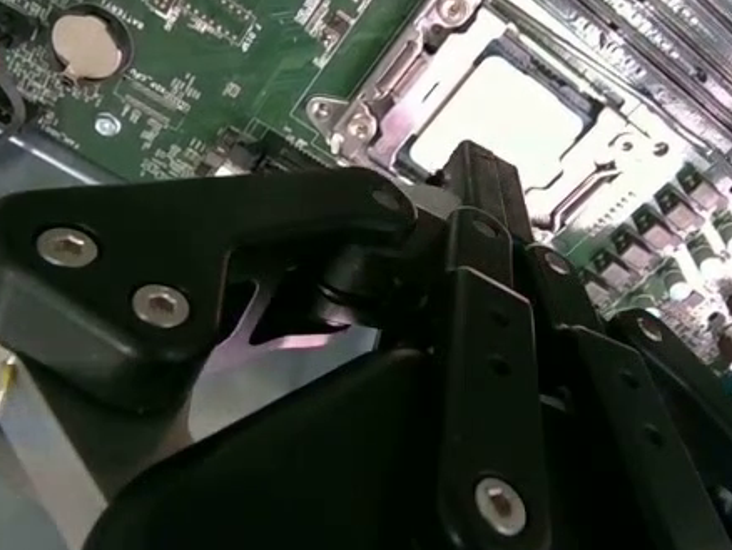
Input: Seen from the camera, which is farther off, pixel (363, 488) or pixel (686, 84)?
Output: pixel (686, 84)
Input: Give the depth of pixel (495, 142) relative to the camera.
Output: 20.1 centimetres
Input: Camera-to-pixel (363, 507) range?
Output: 6.9 centimetres
